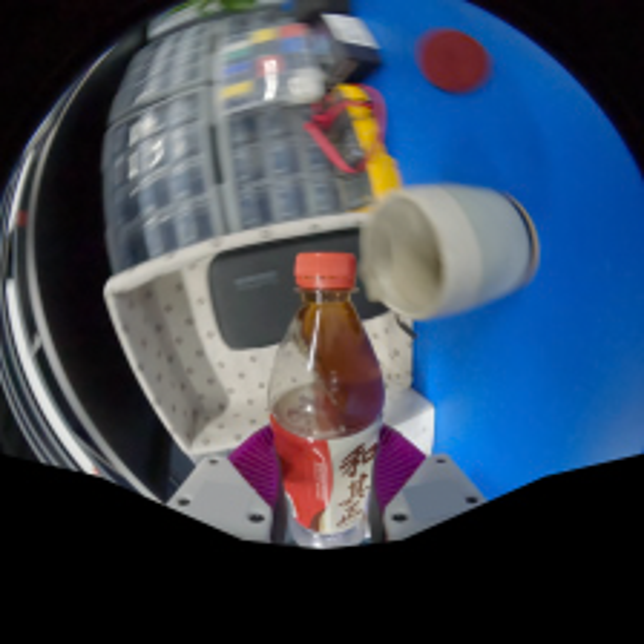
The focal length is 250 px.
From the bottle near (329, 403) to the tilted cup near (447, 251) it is 8 cm.
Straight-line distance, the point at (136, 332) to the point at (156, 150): 25 cm.
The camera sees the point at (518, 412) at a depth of 17 cm.
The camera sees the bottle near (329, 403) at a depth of 9 cm.
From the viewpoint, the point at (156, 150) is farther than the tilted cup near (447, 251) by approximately 12 cm.
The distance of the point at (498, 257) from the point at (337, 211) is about 26 cm.
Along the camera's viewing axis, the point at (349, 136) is 23 cm out.
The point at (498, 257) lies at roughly 11 cm from the camera.
